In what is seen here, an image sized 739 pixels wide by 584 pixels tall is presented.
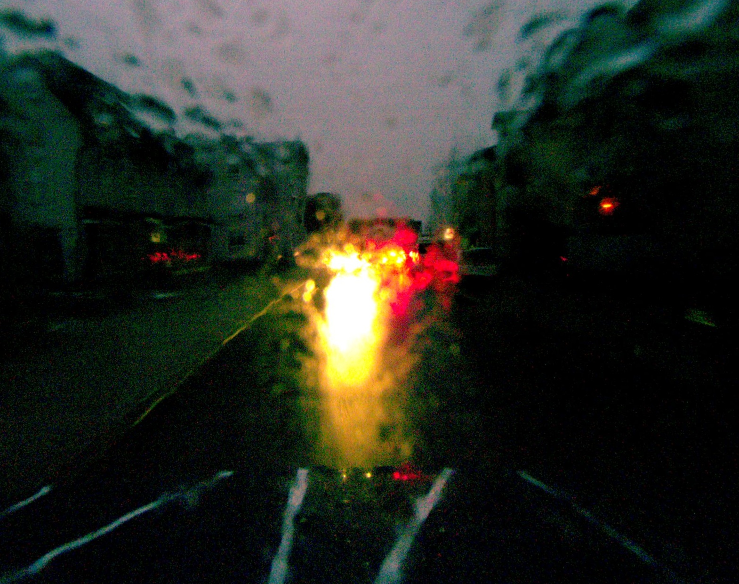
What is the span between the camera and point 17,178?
56.6 feet

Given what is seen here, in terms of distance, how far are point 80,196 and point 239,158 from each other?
2025cm

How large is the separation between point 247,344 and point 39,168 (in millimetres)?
17247

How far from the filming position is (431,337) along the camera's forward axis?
8804mm

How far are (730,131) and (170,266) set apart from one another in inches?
927

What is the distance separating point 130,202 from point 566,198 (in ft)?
67.8

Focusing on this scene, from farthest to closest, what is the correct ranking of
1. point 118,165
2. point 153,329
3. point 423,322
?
1. point 118,165
2. point 423,322
3. point 153,329

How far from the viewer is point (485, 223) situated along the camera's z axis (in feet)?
103

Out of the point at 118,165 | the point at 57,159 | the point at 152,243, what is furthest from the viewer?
the point at 152,243

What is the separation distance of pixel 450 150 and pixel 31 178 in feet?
68.4

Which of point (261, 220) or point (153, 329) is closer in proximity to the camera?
point (153, 329)

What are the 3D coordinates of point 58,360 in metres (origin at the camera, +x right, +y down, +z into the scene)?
(-4.82, 1.09, 6.07)

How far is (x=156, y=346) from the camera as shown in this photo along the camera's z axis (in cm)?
726

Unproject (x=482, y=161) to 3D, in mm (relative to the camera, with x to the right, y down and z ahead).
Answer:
(8137, -9715, 32802)

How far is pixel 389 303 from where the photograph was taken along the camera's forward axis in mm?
14616

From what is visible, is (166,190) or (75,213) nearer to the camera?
(75,213)

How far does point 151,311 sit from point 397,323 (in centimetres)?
698

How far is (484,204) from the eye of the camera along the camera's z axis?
1232 inches

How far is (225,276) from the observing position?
25970mm

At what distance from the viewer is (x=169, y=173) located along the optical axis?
2461 centimetres

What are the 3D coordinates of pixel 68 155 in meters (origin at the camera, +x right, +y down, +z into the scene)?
(-13.55, -6.06, 16.99)

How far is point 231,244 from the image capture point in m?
37.0

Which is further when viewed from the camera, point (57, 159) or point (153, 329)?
point (57, 159)
